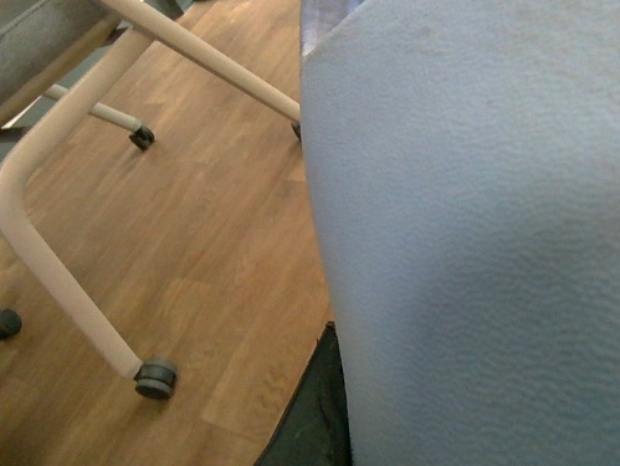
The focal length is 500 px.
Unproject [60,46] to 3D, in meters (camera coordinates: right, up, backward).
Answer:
(-0.290, 0.217, -0.571)

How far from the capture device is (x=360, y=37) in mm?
66

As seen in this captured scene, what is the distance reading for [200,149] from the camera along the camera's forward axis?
1.166 meters

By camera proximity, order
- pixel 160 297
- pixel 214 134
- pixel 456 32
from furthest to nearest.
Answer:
pixel 214 134, pixel 160 297, pixel 456 32

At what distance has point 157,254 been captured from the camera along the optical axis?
93.7 centimetres

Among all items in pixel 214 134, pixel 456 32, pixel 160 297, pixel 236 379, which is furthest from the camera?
pixel 214 134

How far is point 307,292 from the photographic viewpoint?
72.2 centimetres

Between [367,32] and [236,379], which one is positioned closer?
[367,32]

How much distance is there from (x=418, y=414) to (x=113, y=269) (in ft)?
3.234

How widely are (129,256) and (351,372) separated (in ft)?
3.168

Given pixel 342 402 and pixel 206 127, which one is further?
pixel 206 127

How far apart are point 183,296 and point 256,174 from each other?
29.9 cm

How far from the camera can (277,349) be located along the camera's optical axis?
67.1 centimetres

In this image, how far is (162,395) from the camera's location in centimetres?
69.7

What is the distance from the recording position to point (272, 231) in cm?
85.0

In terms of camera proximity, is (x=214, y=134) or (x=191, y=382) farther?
(x=214, y=134)

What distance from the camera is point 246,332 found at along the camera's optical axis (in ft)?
2.344

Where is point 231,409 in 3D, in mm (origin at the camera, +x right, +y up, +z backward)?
(-101, -227, -636)

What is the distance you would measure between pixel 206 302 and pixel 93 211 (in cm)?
52.5

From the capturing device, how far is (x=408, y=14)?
6.3 centimetres

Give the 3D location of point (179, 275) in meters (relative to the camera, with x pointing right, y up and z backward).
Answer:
(-0.228, -0.074, -0.867)

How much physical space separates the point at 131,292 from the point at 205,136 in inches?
18.39

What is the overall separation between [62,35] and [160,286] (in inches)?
17.30
